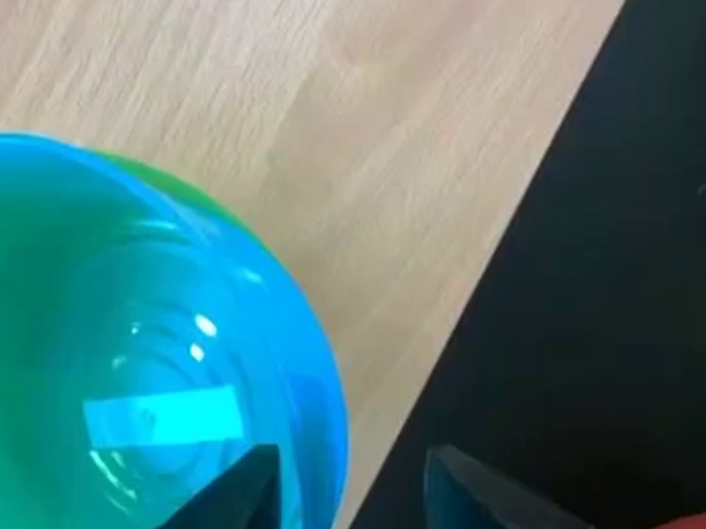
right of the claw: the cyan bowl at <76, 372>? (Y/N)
N
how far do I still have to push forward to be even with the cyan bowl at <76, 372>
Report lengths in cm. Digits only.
6.5
